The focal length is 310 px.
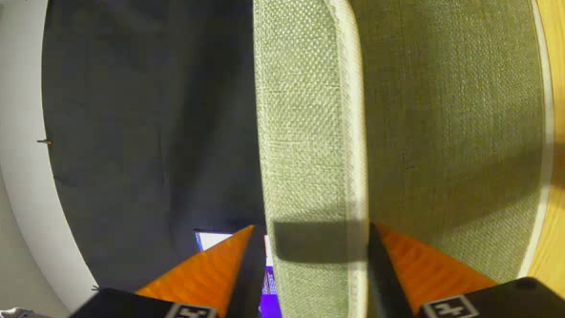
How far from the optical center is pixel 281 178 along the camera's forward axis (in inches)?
5.45

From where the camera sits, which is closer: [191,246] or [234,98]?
[234,98]

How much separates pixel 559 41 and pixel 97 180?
1.436 metres

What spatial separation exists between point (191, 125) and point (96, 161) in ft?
1.646

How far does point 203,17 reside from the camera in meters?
0.968

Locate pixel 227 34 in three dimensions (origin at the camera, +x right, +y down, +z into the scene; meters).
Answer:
(-0.195, -0.470, 0.968)

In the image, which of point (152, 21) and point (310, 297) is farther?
point (152, 21)

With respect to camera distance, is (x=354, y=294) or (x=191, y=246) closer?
(x=354, y=294)

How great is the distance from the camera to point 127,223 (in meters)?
1.193

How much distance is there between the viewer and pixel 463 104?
14.1 cm

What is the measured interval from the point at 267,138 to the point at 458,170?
0.338 feet

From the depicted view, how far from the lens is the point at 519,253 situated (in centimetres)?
16.9

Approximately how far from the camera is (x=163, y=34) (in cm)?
100.4

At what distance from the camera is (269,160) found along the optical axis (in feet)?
0.457

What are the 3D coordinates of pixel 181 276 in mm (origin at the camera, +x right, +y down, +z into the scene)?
(-36, 49, 101)

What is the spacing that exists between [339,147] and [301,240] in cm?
5.4

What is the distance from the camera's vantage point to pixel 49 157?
3.953 ft

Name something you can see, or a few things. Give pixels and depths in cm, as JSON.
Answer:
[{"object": "black cloth wall", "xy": [154, 107], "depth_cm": 106.6}, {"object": "green fabric storage box", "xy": [449, 107], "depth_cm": 14.2}]
